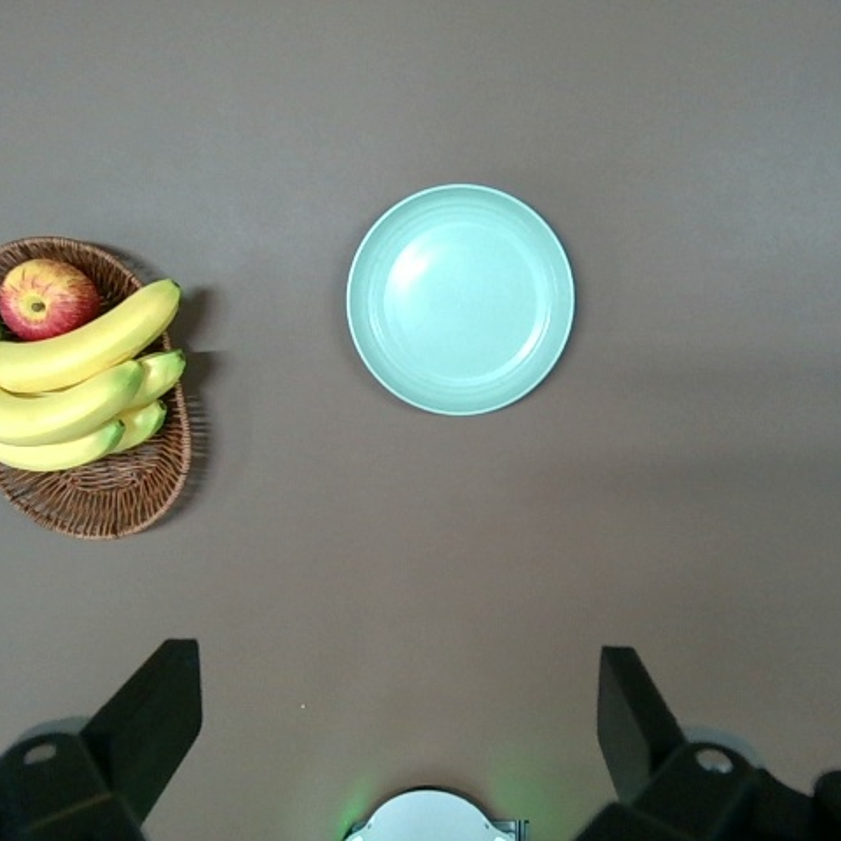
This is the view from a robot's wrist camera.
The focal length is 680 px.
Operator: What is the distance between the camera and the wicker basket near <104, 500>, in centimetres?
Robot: I'd estimate 65.6 centimetres.
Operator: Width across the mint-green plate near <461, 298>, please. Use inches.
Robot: Somewhere near 7.9 inches.
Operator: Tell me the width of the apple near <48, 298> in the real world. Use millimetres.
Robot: It's about 75 millimetres across.
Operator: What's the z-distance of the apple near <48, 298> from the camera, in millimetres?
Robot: Around 559 millimetres.
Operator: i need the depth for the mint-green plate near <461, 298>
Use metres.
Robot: Estimated at 0.609 metres.
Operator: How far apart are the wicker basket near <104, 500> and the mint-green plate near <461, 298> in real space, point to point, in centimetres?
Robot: About 39.5 centimetres apart.
